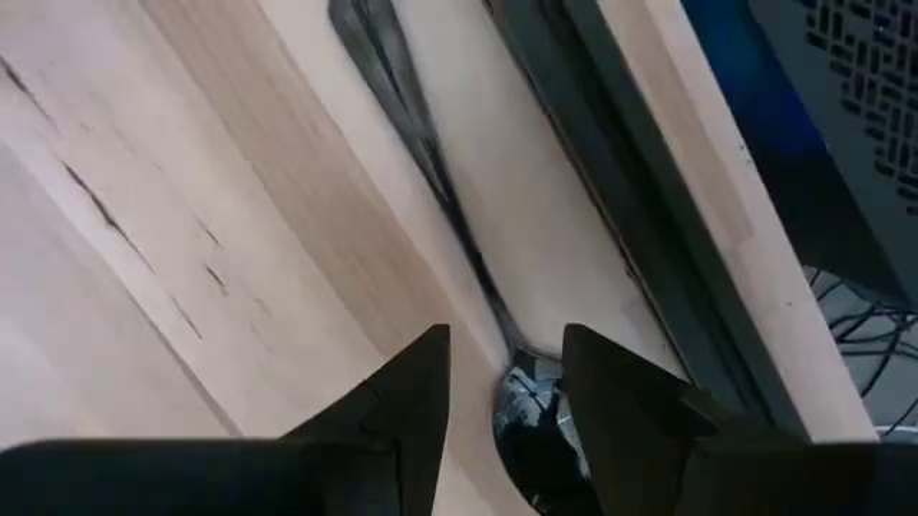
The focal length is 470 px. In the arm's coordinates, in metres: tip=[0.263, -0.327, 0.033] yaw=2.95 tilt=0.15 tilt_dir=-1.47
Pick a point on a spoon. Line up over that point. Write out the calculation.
Spoon: at (429, 158)
Where the gripper would land: (501, 295)
Offset right in the picture ≈ -0.021 m
Offset up in the picture ≈ 0.042 m
Picture right, in the arm's axes = (cos(yaw), sin(yaw)) = (cos(2.95), sin(2.95)) = (-0.982, 0.190)
Picture up, in the arm's axes = (-sin(yaw), cos(yaw)) = (-0.190, -0.982)
Move = offset right · picture right + offset up · picture up = -0.021 · (-0.982, 0.190) + 0.042 · (-0.190, -0.982) = (0.013, -0.045) m
New position = tip + move = (0.263, -0.327) + (0.013, -0.045) = (0.276, -0.372) m
Length of the move = √(0.013² + (-0.045)²) = 0.047 m
Already lined up (within 0.02 m)? 0.047 ≥ 0.02, so no
